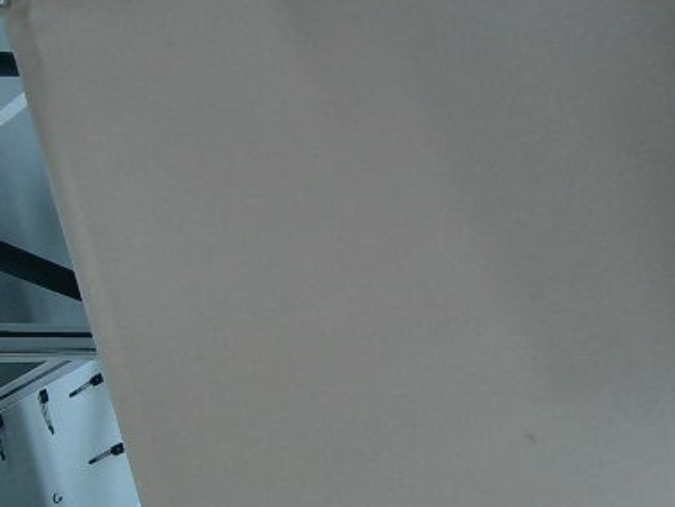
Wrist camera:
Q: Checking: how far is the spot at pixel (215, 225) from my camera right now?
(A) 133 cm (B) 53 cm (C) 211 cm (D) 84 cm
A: B
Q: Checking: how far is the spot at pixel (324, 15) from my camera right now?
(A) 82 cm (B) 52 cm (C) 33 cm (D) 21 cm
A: B
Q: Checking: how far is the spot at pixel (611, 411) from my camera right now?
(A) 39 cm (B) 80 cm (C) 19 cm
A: A
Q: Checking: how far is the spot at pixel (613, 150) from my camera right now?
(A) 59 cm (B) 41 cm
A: B
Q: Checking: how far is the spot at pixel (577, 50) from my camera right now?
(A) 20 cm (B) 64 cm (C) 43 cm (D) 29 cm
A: C
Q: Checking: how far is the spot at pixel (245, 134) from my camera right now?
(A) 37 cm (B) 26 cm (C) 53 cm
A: C
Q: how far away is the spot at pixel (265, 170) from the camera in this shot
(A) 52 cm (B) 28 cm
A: A
